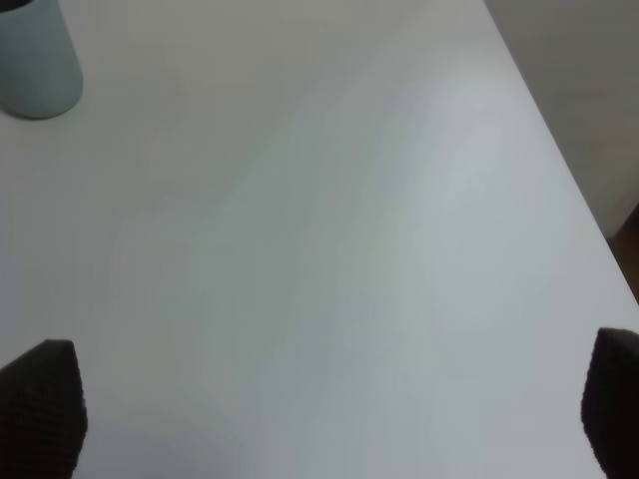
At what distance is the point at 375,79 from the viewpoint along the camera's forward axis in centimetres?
47.9

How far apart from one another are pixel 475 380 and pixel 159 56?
34.8cm

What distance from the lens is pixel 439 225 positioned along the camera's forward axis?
15.20 inches

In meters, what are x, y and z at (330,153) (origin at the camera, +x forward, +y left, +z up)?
(0.423, -0.010, 0.064)

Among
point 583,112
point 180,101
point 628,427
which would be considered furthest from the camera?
point 583,112

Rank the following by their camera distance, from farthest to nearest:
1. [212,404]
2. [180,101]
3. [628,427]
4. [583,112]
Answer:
[583,112]
[180,101]
[212,404]
[628,427]

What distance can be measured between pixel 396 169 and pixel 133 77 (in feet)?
0.712

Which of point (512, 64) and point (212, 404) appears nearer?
point (212, 404)

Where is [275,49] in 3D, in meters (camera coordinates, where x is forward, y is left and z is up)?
(0.499, 0.035, 0.160)

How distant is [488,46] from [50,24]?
34.2cm

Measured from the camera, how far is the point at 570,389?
1.044ft

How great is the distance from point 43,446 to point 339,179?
32.0 cm

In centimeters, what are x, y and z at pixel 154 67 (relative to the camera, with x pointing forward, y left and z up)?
(47.6, 12.8, 13.8)

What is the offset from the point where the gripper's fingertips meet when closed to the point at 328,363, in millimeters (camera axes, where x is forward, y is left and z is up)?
(200, -2, -33)

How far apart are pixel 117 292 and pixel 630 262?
0.912 metres

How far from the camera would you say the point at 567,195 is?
40.8 centimetres

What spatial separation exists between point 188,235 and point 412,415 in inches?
6.71

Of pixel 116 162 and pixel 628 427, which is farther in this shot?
pixel 116 162

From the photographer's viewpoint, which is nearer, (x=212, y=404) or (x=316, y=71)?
(x=212, y=404)

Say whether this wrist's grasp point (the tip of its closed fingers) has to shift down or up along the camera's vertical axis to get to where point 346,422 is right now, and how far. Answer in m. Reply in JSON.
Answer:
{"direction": "down", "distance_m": 0.058}

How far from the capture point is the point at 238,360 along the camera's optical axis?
31.8 cm

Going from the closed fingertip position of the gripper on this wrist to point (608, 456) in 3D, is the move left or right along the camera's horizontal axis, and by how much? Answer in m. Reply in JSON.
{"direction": "right", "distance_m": 0.050}

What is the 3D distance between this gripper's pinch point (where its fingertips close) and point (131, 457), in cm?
20.1

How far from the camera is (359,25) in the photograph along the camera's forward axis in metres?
0.526

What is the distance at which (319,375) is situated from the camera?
1.035 feet

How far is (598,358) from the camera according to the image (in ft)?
0.384

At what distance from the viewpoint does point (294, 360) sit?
12.60 inches
